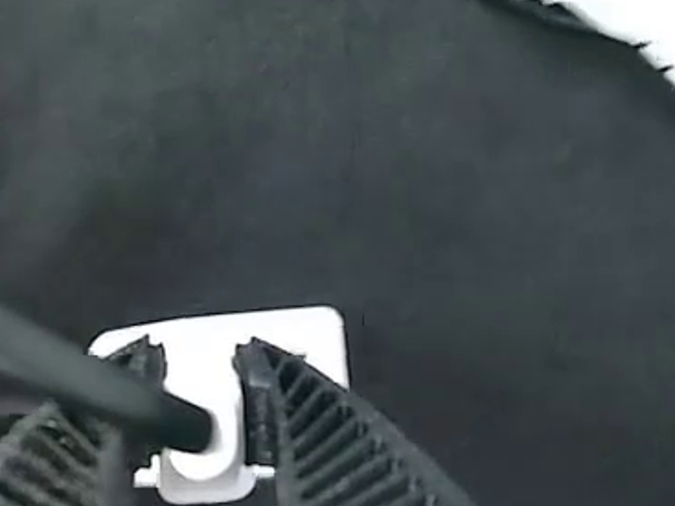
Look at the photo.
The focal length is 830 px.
Q1. Could you estimate how far the spot at (x=313, y=337) is from the camera?
A1. Approximately 16.9cm

Q2. Could you estimate how far the spot at (x=376, y=389) is from the camera?
A2. Approximately 17.4cm

Q3. Could you estimate how far the spot at (x=407, y=46) is from the camera?
A3. Approximately 18.9cm

Q4. Could you estimate how far the spot at (x=2, y=324) is from the camera?
A4. Approximately 9.6cm

Q5. Could you estimate how far the spot at (x=521, y=107) is from the camera?
A5. Approximately 18.6cm

